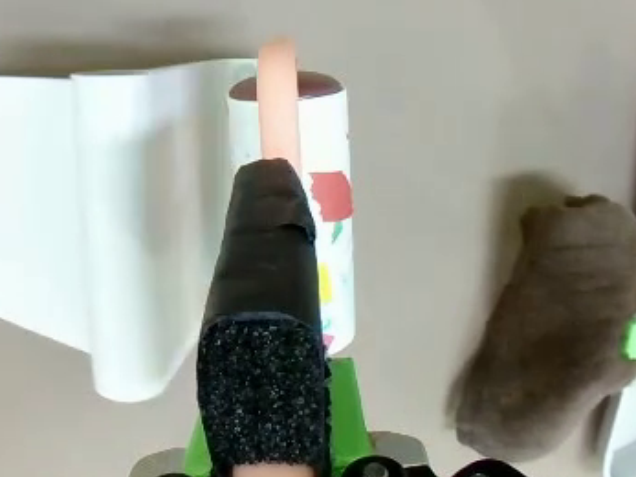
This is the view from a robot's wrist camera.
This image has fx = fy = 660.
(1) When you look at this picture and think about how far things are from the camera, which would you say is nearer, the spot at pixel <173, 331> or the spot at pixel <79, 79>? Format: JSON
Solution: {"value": "spot at pixel <79, 79>"}
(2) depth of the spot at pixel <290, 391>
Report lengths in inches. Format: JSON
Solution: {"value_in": 4.1}
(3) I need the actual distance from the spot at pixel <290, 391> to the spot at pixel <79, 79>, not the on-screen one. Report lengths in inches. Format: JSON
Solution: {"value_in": 5.0}
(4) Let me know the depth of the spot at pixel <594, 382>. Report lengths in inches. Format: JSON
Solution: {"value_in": 13.5}
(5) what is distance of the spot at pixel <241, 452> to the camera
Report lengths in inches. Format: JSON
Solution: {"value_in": 4.2}
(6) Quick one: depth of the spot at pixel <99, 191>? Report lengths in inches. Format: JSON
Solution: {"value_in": 7.7}
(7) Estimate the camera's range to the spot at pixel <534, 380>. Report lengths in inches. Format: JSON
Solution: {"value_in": 14.5}
